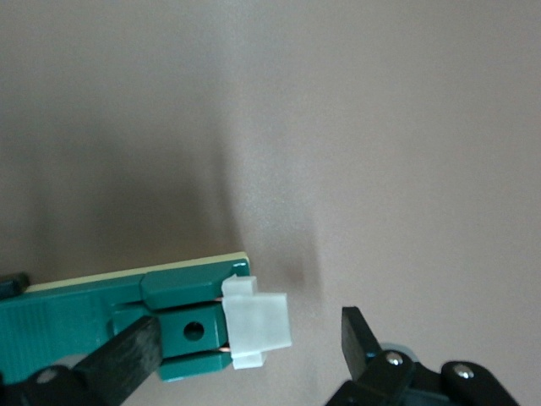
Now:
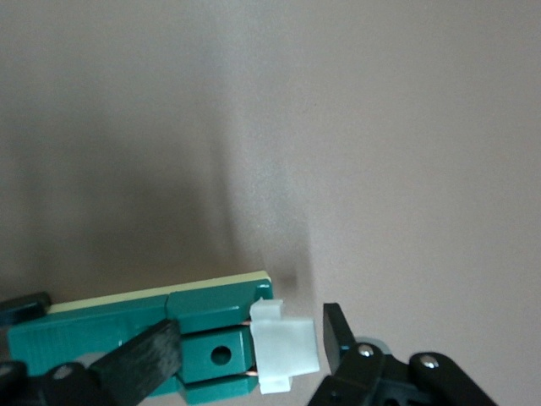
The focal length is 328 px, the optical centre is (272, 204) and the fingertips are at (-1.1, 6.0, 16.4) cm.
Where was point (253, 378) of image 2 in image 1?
[226, 354]
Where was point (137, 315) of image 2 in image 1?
[111, 292]
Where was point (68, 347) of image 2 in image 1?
[43, 324]
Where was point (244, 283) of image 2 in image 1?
[221, 263]
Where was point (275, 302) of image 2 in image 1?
[248, 278]
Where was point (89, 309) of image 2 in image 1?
[65, 287]
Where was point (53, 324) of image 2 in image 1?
[27, 302]
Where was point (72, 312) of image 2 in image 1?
[48, 291]
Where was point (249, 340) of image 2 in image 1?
[222, 316]
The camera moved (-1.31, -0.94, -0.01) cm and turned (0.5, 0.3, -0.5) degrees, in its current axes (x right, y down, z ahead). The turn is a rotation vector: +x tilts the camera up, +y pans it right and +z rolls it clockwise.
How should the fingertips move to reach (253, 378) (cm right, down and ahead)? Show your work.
Same point in image 1: (226, 354)
Lens distortion: small
Corrected for the turn = (226, 354) rotated by (-0.5, -0.3, 0.5) degrees = (223, 357)
Disparity in x = 223 - 253 = -30 px
Pixels from centre = 223 - 272 = -49 px
Depth = (focal length × move right - pixels from centre × move ahead) / disparity = (328 × (-1.31) - (-49) × (-0.01)) / (-30) = (-429.68 - 0.49) / (-30) = -430.17 / (-30) = 14.3 cm
Right of the camera = (x - centre x) × depth / focal length = (253 - 272) × 14.3 / 328 = -0.8 cm
Down from the camera = (y - centre y) × depth / focal length = (378 - 204) × 14.3 / 328 = 7.6 cm
From the fingertips = (right, down, depth) - fingertips = (-0.8, 7.6, 14.3) - (-1.1, 6.0, 16.4) = (0.3, 1.6, -2.1) cm
Is that point where the fingertips would close? maybe
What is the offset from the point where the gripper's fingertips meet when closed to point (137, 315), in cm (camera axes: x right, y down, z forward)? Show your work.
Same point in image 1: (111, 292)
Lens distortion: small
Corrected for the turn = (111, 292) rotated by (-0.5, -0.3, 0.5) degrees = (108, 294)
Disparity in x = 108 - 137 = -29 px
Pixels from centre = 108 - 272 = -164 px
Depth = (focal length × move right - pixels from centre × move ahead) / disparity = (328 × (-1.31) - (-164) × (-0.01)) / (-29) = (-429.68 - 1.64) / (-29) = -431.32 / (-29) = 14.9 cm
Right of the camera = (x - centre x) × depth / focal length = (137 - 272) × 14.9 / 328 = -6.1 cm
Down from the camera = (y - centre y) × depth / focal length = (315 - 204) × 14.9 / 328 = 5.0 cm
From the fingertips = (right, down, depth) - fingertips = (-6.1, 5.0, 14.9) - (-1.1, 6.0, 16.4) = (-5.0, -1.0, -1.5) cm
Is that point where the fingertips would close? no
